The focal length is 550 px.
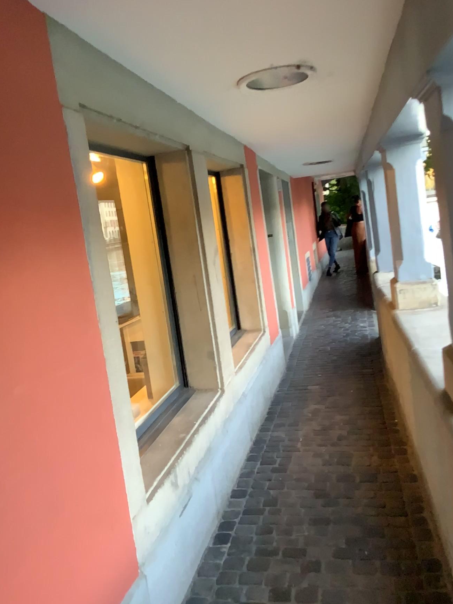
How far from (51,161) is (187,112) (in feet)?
5.49

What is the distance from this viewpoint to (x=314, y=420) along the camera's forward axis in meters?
3.89

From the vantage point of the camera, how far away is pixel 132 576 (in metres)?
1.80

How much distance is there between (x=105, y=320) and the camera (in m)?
1.85

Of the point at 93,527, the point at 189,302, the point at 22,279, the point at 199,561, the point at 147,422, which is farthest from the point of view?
the point at 189,302

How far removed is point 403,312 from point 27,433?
2.65 meters

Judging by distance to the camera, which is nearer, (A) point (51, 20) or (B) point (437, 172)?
(A) point (51, 20)

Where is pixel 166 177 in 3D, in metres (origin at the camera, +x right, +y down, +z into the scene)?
(-0.34, -0.69, 3.06)

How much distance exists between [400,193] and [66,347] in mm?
2732

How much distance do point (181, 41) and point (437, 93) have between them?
909mm

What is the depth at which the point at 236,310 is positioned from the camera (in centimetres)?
471

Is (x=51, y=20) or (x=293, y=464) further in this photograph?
(x=293, y=464)

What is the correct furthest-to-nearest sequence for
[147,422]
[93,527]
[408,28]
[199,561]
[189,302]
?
[189,302] → [147,422] → [199,561] → [408,28] → [93,527]

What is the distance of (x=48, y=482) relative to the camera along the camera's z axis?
4.69ft

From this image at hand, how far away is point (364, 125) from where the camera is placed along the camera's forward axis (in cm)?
406

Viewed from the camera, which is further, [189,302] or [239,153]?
[239,153]

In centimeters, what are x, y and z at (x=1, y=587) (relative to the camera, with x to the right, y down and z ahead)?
(-50, 63, 124)

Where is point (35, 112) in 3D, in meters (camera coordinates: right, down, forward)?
(-0.53, -0.52, 1.51)

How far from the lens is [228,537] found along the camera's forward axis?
2.55 meters

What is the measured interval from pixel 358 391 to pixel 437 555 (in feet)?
7.28

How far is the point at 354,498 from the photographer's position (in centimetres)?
279

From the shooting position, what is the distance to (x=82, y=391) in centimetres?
165

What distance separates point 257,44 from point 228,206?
7.94ft
